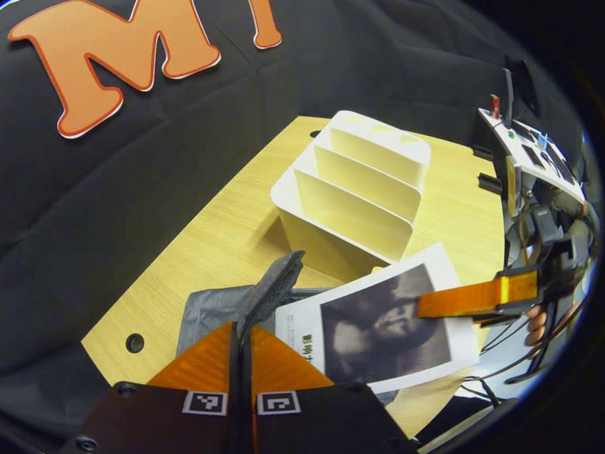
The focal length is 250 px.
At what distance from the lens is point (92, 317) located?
0.40 m

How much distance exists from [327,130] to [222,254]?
40.5 cm

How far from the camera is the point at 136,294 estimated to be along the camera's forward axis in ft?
1.57

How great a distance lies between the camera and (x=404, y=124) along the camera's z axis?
116.9 cm

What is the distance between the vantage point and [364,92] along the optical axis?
1.07 metres

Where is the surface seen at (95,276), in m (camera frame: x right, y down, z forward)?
(-0.442, 0.129, 0.376)

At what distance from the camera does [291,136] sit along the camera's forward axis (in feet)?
2.74

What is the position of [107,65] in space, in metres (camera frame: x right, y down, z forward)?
(-0.279, -0.306, 0.206)

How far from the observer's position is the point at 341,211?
1.513ft

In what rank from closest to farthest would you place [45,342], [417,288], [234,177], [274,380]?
1. [274,380]
2. [417,288]
3. [45,342]
4. [234,177]

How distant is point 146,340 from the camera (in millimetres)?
403

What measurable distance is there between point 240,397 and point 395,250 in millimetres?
449

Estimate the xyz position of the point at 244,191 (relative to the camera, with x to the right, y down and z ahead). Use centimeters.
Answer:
(-16.2, -11.5, 67.2)

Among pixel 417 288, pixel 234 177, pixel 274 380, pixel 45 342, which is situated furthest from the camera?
pixel 234 177

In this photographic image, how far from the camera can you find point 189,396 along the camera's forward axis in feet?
0.17

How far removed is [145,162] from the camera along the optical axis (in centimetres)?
39.0

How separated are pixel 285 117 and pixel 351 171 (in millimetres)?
504

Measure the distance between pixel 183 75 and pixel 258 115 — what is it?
12.70 inches

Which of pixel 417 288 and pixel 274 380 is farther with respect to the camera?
pixel 417 288

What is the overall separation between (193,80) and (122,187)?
0.994 ft

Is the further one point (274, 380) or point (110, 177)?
point (110, 177)

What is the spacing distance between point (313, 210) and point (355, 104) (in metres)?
0.98

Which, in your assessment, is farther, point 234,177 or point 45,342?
point 234,177
